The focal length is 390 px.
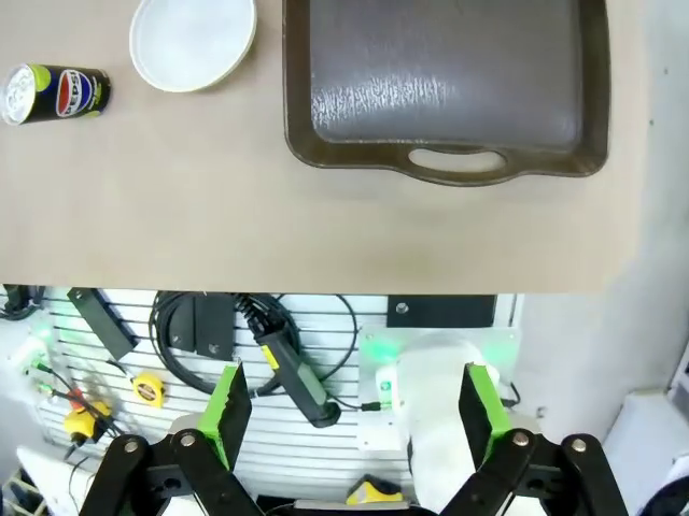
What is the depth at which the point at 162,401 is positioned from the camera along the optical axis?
614mm

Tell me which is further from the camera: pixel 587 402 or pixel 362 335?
pixel 587 402

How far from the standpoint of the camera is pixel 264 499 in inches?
27.82

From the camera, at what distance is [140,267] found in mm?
382

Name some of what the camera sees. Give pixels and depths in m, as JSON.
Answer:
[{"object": "bowl", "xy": [192, 41], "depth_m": 0.298}]

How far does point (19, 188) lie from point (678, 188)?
1952 millimetres

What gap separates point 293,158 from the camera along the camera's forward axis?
0.335 meters

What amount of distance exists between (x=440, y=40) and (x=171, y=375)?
0.627 m

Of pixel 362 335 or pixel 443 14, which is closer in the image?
pixel 443 14

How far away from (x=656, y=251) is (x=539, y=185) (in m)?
1.441

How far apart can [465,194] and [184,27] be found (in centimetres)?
30.4

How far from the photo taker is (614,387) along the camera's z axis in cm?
149.9

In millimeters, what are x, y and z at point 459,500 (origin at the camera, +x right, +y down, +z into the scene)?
(26, 53, 75)

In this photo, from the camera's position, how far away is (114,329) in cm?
57.0

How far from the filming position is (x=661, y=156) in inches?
44.03

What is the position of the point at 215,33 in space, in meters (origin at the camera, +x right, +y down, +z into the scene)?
(-0.117, -0.210, 0.295)

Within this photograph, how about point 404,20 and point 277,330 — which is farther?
point 277,330

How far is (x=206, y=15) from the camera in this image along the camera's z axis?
28.8cm
